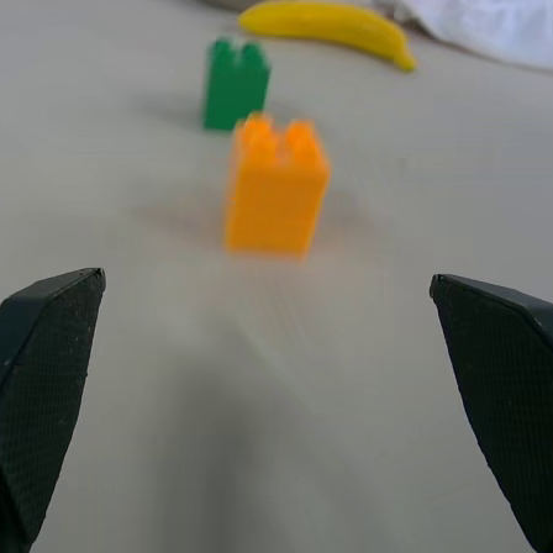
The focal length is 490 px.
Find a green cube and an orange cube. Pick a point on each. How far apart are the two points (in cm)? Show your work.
Green cube: pixel (236, 82), depth ≈ 26.9 cm
Orange cube: pixel (275, 183), depth ≈ 18.0 cm
Offset across the image ≈ 7.2 cm
Depth offset = 26.9 − 18.0 = 8.9 cm
Distance = √(offset across the image² + depth offset²) = √(7.2² + 8.9²) = 11.4 cm
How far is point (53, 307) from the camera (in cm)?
7.6
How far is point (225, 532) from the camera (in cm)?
11.1
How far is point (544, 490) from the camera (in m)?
0.067
